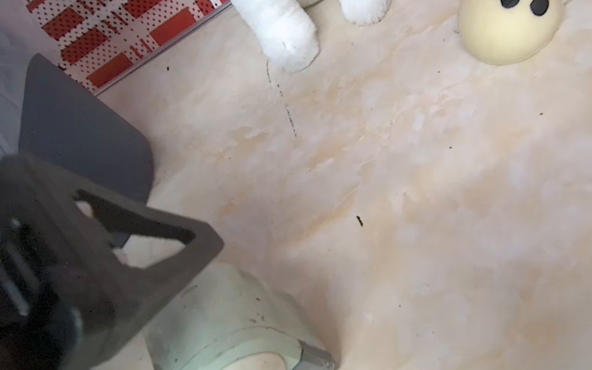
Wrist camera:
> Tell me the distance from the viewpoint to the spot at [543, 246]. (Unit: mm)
211
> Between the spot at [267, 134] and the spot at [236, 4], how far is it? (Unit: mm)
111
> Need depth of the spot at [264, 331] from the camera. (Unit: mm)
203
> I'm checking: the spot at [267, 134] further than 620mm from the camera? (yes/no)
no
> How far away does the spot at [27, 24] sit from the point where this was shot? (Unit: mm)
383
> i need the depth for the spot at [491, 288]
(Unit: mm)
218
